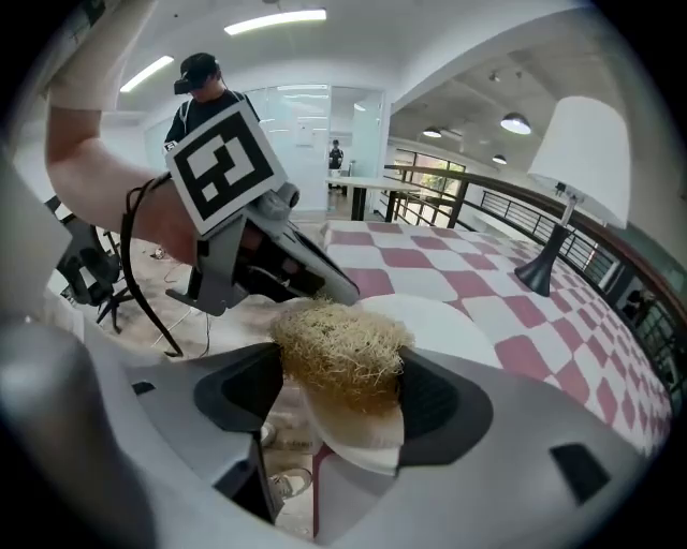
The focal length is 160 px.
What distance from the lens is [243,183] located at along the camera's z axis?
3.12 inches

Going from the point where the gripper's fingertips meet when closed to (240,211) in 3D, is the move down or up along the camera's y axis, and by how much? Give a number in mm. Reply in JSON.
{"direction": "up", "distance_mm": 88}

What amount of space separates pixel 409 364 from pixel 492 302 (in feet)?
0.73

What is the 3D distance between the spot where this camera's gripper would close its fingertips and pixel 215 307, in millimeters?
111

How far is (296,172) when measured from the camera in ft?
9.24

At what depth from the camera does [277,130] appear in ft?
7.49

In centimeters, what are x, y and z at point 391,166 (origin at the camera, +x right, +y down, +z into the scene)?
(91.0, -191.3, 264.5)

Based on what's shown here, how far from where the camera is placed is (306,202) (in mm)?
3216

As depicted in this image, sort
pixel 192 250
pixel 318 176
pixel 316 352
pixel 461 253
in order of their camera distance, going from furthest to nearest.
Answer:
pixel 318 176 > pixel 461 253 > pixel 192 250 > pixel 316 352

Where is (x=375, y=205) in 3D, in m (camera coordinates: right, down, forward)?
(0.733, -1.434, 3.424)

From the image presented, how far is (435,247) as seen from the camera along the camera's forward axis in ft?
1.03

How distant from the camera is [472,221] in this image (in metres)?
5.65

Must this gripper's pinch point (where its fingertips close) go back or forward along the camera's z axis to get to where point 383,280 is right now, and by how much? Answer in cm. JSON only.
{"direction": "forward", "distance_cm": 11.2}

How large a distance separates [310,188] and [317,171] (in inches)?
14.40

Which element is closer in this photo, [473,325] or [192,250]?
[192,250]

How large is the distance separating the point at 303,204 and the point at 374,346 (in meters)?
3.56

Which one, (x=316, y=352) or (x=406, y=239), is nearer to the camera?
(x=316, y=352)

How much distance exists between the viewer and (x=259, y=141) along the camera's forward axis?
0.07 meters

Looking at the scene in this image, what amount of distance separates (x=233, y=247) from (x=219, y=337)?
1.14 metres

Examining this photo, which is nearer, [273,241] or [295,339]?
[295,339]

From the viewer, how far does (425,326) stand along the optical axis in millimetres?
154

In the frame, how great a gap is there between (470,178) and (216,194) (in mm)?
1609

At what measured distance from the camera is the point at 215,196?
0.250 feet

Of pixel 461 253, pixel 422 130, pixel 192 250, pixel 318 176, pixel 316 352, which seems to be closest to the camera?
pixel 316 352

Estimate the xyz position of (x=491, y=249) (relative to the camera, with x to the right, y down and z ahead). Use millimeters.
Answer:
(394, -54, 339)

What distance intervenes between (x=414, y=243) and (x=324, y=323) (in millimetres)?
296

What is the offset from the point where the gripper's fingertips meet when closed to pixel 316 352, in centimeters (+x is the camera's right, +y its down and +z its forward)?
(-0.5, -1.5, -3.7)
